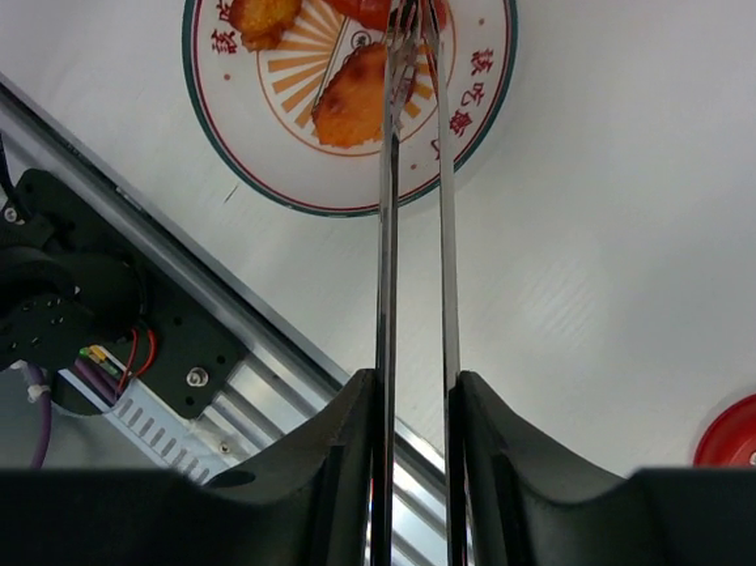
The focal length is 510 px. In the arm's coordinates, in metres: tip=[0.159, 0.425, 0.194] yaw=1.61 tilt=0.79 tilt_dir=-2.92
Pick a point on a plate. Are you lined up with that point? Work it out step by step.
Plate: pixel (254, 98)
Spot straight below the gripper: (472, 320)
Gap right in the image ≈ -0.135 m
Gap up in the image ≈ 0.139 m
Image right, in the arm's axes = (cos(yaw), sin(yaw)) = (cos(1.61), sin(1.61)) = (-0.039, 0.999)
Image up, in the arm's axes = (-sin(yaw), cos(yaw)) = (-0.999, -0.039)
Move = gap right × image right + gap up × image up = -0.135 × (-0.039, 0.999) + 0.139 × (-0.999, -0.039) = (-0.134, -0.140) m
Goal = tip + move = (0.159, 0.425) + (-0.134, -0.140) = (0.025, 0.285) m
Distance to move = √((-0.134)² + (-0.140)²) = 0.194 m
Lined up (within 0.02 m)? 0.194 ≥ 0.02, so no
